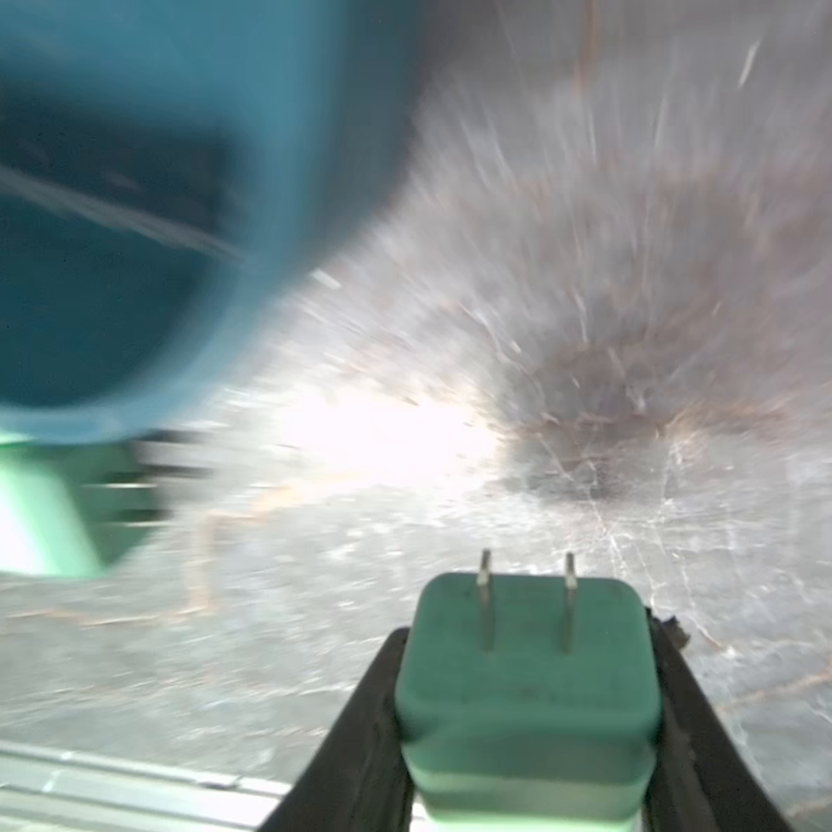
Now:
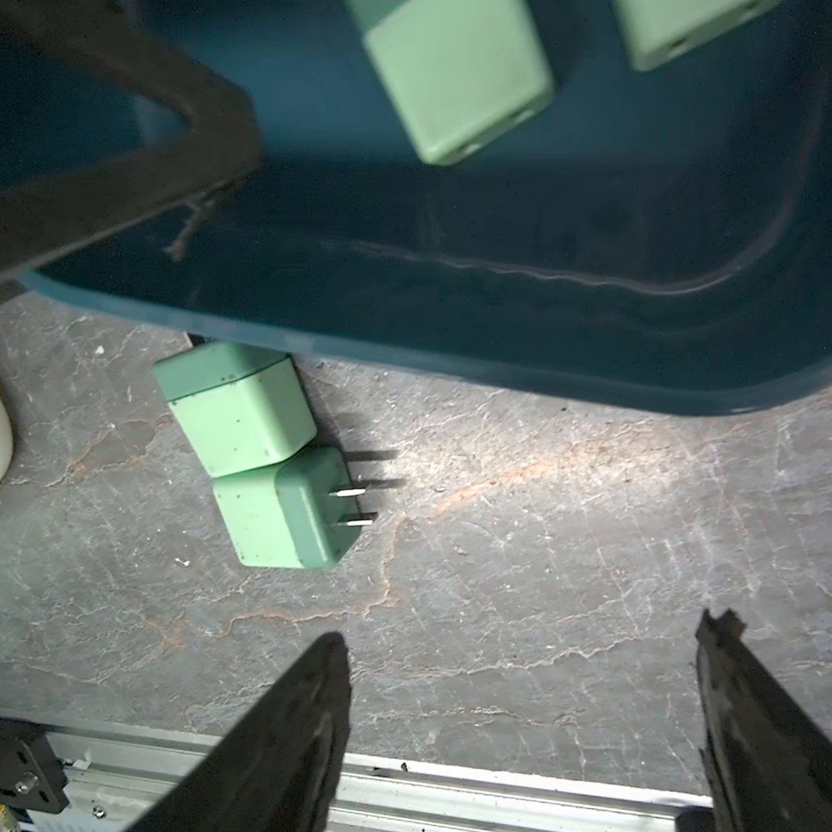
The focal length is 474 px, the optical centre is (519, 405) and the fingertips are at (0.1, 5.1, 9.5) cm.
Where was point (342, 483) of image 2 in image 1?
[116, 472]
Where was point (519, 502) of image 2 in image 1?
[358, 509]
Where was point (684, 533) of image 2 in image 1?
[553, 560]
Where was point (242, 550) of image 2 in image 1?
out of view
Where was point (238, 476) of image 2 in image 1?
out of view
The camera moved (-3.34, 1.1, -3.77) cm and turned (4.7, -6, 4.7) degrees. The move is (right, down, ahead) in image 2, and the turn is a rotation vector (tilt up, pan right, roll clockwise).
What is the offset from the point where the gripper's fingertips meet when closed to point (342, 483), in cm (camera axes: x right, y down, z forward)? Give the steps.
Match in image 1: (116, 472)
Lens distortion: small
With the camera's turn undone = (116, 472) rotated by (-4.7, 6, -4.7) degrees = (197, 534)
Disparity in x = 197 - 342 = -145 px
Pixels from centre = 197 - 519 = -322 px
Depth = (focal length · move right - pixels from centre · move ahead) / disparity = (474 · (-3.34) - (-322) · (-3.77)) / (-145) = (-1583.16 - 1213.94) / (-145) = -2797.1 / (-145) = 19.3 cm
Right of the camera ≈ -7.2 cm
Down from the camera ≈ 3.0 cm
From the fingertips = (right, down, depth) - fingertips = (-7.2, 3.0, 19.3) - (0.1, 5.1, 9.5) = (-7.3, -2.1, 9.8) cm
Is that point where the fingertips would close? no
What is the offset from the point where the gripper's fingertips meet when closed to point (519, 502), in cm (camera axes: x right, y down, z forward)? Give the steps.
Match in image 1: (358, 509)
Lens distortion: small
With the camera's turn undone = (358, 509) rotated by (-4.7, 6, -4.7) degrees = (419, 558)
Disparity in x = 419 - 519 = -100 px
Pixels from centre = 419 - 519 = -100 px
Depth = (focal length · move right - pixels from centre · move ahead) / disparity = (474 · (-3.34) - (-100) · (-3.77)) / (-100) = (-1583.16 - 377) / (-100) = -1960.16 / (-100) = 19.6 cm
Right of the camera ≈ 0.0 cm
Down from the camera ≈ 3.8 cm
From the fingertips = (right, down, depth) - fingertips = (0.0, 3.8, 19.6) - (0.1, 5.1, 9.5) = (-0.1, -1.3, 10.1) cm
Is that point where the fingertips would close? no
